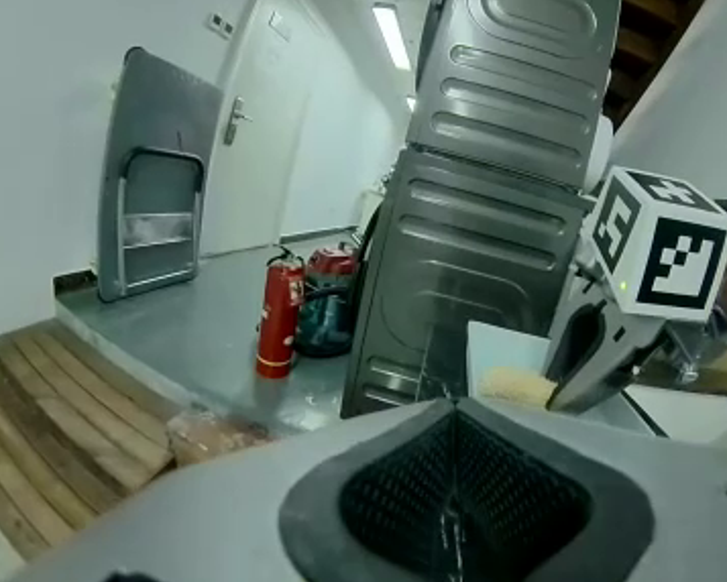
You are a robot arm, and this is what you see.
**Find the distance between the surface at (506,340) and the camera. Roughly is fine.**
The camera is 37 cm from the surface at (506,340).

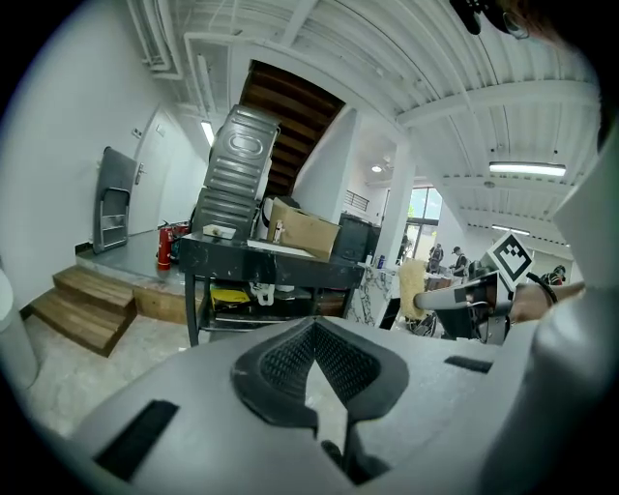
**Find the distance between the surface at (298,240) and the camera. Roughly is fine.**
The camera is 124 cm from the surface at (298,240).

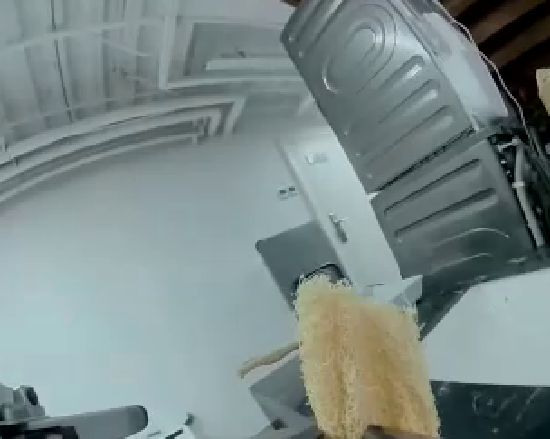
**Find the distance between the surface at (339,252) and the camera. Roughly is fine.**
The camera is 274 cm from the surface at (339,252).

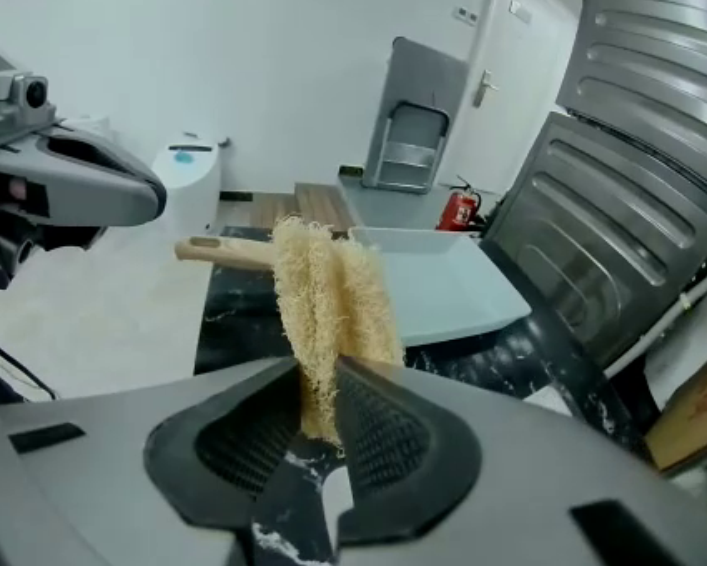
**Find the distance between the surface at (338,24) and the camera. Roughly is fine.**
The camera is 114 cm from the surface at (338,24).

